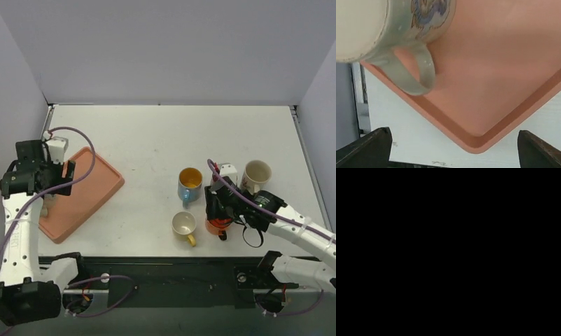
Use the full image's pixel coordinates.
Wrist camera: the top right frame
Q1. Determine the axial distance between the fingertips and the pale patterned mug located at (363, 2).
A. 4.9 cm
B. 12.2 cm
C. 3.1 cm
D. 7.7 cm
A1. A

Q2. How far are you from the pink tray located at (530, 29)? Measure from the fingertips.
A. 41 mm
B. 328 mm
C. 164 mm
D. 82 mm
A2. C

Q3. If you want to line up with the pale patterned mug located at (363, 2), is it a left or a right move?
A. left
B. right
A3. A

